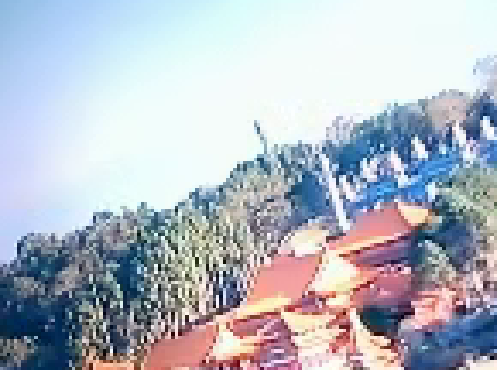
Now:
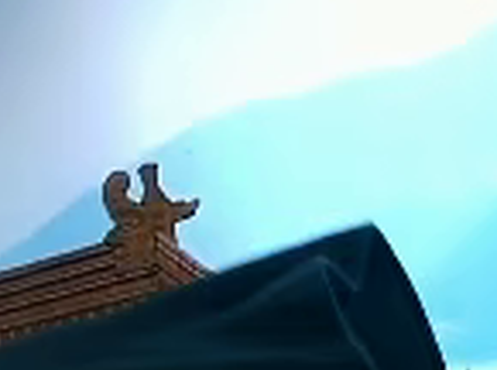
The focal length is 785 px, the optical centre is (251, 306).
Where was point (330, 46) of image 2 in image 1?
[441, 68]
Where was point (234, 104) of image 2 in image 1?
[355, 121]
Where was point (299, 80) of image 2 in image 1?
[414, 98]
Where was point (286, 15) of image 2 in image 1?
[399, 45]
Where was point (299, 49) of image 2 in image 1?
[413, 72]
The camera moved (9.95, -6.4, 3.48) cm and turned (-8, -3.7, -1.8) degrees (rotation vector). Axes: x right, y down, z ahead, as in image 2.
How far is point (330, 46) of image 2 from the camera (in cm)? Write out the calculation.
Match in image 1: (441, 68)
Lens distortion: small
Corrected for the turn = (441, 68) rotated by (8, 3.7, 1.8) degrees = (518, -56)
Parallax in x = 518 - 330 = 188 px
Pixels from centre = 518 - 251 = 267 px
Depth = (focal length * move right - pixels from centre * move ahead) / parallax = (785 * 9.95 - 267 * 3.48) / 188 = (7810.75 - 929.16) / 188 = 6881.59 / 188 = 36.6 cm
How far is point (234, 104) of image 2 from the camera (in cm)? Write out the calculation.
Match in image 1: (355, 121)
Lens distortion: small
Corrected for the turn = (355, 121) rotated by (8, 3.7, 1.8) degrees = (421, 2)
Parallax in x = 421 - 234 = 187 px
Pixels from centre = 421 - 251 = 170 px
Depth = (focal length * move right - pixels from centre * move ahead) / parallax = (785 * 9.95 - 170 * 3.48) / 187 = (7810.75 - 591.6) / 187 = 7219.15 / 187 = 38.6 cm
